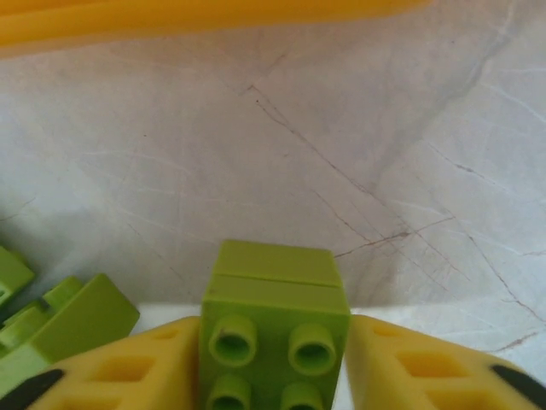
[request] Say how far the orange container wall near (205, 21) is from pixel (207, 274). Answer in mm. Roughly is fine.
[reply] 68 mm
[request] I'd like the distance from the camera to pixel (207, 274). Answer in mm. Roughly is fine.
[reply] 101 mm
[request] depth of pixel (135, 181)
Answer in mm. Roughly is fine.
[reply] 92 mm
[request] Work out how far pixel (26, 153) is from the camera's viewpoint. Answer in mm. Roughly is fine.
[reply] 91 mm
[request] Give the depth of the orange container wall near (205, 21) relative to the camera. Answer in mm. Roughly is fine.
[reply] 79 mm
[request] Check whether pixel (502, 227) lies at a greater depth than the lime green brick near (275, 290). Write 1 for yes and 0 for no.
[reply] 1
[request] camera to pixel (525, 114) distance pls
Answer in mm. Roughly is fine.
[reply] 84 mm
